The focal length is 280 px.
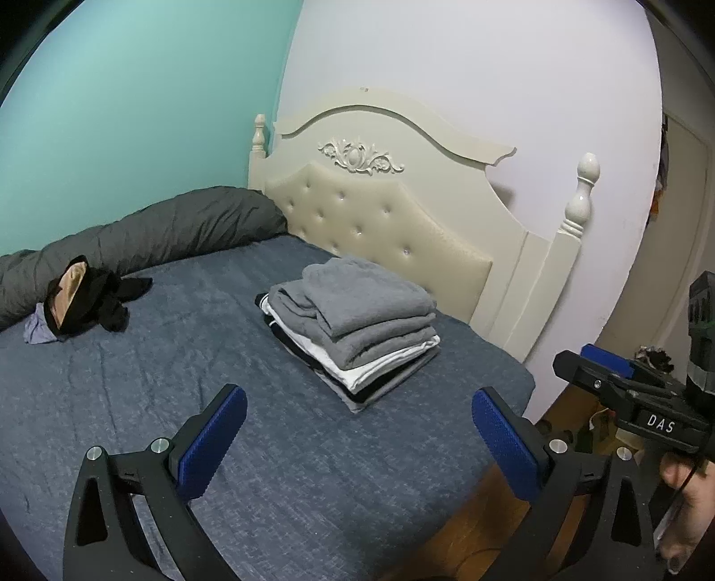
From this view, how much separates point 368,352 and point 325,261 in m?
0.582

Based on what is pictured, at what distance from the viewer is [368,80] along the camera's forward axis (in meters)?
0.770

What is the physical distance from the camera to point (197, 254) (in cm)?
91.9

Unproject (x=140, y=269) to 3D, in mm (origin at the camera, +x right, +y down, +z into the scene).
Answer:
(-780, -135, 757)

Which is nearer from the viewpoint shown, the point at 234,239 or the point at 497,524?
the point at 497,524

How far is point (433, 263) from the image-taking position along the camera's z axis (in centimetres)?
74.5

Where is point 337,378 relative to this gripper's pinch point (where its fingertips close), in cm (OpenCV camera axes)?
(-3.6, 8.9, 33.6)

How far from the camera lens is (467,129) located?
0.634 m

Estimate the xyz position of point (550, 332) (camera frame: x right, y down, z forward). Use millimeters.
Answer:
(563, 75, 671)

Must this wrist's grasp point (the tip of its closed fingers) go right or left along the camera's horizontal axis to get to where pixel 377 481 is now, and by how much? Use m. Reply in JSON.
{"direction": "right", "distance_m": 0.031}

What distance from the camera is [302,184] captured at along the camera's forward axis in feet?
3.276

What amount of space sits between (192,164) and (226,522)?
137.3cm

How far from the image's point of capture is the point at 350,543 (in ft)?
0.922

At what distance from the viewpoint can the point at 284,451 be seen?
1.342 ft

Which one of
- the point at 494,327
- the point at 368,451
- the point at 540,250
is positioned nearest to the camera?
the point at 368,451

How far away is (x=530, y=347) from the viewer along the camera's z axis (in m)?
0.637

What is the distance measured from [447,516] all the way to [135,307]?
3.025 feet

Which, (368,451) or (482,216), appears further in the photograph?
(482,216)

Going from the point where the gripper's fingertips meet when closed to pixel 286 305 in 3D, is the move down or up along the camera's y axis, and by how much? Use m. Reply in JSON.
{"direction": "up", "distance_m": 0.037}

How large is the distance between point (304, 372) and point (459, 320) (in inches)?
17.53

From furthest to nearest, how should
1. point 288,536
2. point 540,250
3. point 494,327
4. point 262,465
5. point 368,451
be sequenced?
point 494,327 → point 540,250 → point 368,451 → point 262,465 → point 288,536

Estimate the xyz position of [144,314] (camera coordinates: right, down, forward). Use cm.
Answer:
(-61.4, 2.1, 62.1)

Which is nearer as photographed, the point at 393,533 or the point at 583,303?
the point at 393,533

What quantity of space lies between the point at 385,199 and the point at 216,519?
2.814 feet

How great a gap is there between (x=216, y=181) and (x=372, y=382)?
1253 mm

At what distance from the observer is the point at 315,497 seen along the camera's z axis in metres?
0.343

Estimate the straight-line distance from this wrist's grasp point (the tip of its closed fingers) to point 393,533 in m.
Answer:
0.342
